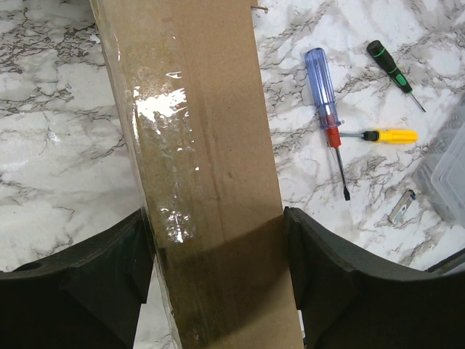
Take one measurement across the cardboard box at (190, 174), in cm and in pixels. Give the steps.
Actual size ≈ 6.0 cm
Edges: (140, 182), (274, 162)
Size in pixels = √((274 − 140)² + (182 − 162)²) = 135 px
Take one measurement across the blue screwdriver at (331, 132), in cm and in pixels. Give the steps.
Actual size ≈ 19.2 cm
Edges: (313, 49), (346, 200)
Size in pixels = √((346 − 313)² + (200 − 49)²) = 155 px
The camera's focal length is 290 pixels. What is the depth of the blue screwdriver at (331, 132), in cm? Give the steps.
Depth = focal length × actual size / size in pixels = 290 × 19.2 / 155 = 35.9 cm
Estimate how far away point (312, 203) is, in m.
0.37
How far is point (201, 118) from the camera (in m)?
0.12
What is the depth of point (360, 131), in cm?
39.2
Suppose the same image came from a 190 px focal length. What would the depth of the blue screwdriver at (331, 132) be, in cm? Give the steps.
Depth = focal length × actual size / size in pixels = 190 × 19.2 / 155 = 23.5 cm
